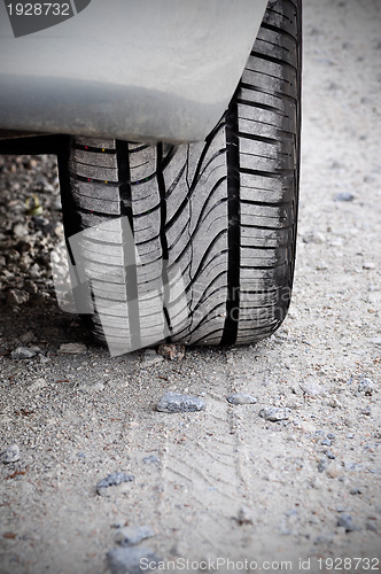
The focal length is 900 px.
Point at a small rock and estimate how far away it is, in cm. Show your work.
Pixel: (180, 403)
Opposite edges: (158, 402), (204, 404)
Apparent size = sqrt((204 - 158)**2 + (404 - 402)**2) = 46 px
Real size ~ 4.2 cm
Distance = focal length * real size / apparent size = 900 * 4.2 / 46 = 82.2 cm
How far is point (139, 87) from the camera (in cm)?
69.3
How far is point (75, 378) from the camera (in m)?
0.868
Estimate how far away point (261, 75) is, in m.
0.781
